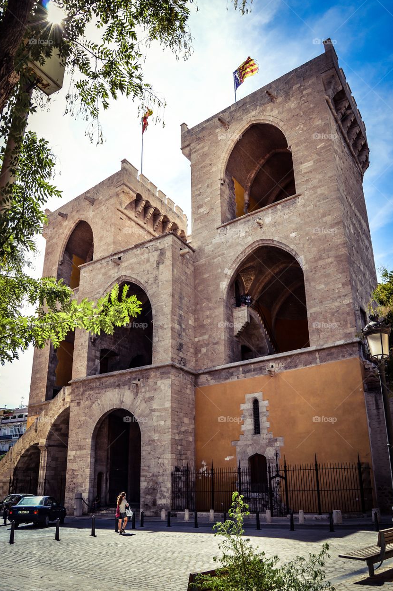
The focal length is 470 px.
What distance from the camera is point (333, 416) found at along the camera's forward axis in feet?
47.3

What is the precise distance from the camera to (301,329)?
2534 centimetres

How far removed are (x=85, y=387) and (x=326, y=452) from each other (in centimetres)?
986

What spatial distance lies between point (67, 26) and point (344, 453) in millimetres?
12796

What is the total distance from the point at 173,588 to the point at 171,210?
25.0m

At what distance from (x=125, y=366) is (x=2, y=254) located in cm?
1760

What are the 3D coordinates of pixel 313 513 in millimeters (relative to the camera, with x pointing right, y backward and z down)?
(3394, -13714, 6316)

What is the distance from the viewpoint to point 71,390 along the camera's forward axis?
19935 mm

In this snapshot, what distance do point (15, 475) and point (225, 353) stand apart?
11.5 m

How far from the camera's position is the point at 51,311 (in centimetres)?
710

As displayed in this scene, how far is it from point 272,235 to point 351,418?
24.6ft

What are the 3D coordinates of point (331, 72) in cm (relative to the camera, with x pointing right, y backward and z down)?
(528, -1858, -873)

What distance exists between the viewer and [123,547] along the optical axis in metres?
9.31

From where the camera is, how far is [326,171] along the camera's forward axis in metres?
17.6

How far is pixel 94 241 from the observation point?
2440 cm

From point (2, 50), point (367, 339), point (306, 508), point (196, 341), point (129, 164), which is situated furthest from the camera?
point (129, 164)

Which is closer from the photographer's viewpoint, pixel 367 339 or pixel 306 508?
pixel 367 339

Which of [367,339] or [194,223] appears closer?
[367,339]

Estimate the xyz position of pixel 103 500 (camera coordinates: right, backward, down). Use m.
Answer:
(-3.66, -18.69, 8.12)

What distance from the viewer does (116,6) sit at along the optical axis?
20.7 feet

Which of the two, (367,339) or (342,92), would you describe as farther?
(342,92)

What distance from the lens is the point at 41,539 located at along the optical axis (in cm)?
1088

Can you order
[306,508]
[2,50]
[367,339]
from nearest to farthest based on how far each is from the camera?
[2,50] → [367,339] → [306,508]
